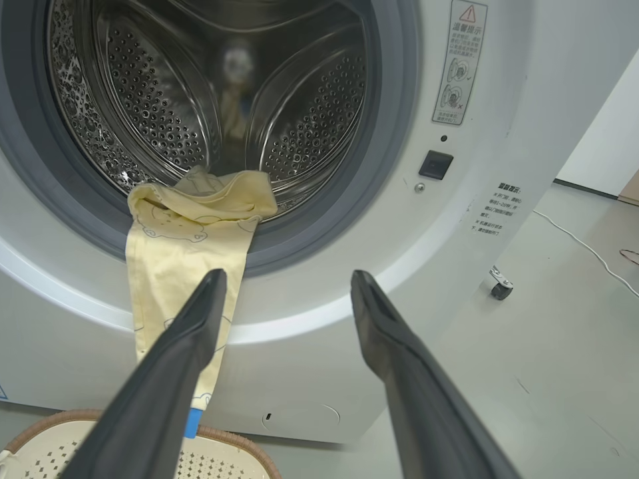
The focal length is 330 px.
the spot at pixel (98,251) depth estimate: 11.2 inches
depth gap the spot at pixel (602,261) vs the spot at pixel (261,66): 37.3 inches
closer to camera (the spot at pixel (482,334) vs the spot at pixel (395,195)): the spot at pixel (395,195)
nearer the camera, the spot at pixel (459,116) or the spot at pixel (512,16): the spot at pixel (512,16)
